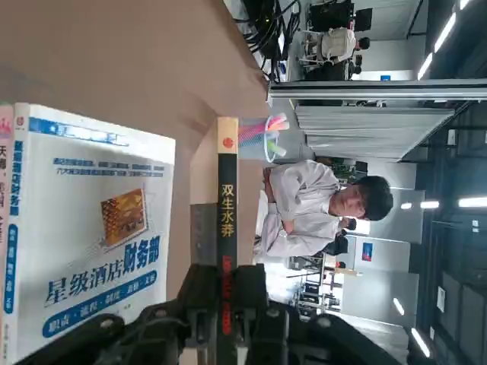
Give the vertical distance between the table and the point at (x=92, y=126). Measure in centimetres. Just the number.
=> 5
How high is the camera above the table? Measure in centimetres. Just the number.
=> 24
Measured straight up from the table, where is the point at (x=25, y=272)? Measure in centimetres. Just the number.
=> 4
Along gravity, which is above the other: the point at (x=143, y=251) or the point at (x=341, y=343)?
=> point at (x=341, y=343)
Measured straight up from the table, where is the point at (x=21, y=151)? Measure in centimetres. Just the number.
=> 4
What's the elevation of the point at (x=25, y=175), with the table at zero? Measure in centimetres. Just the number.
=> 5
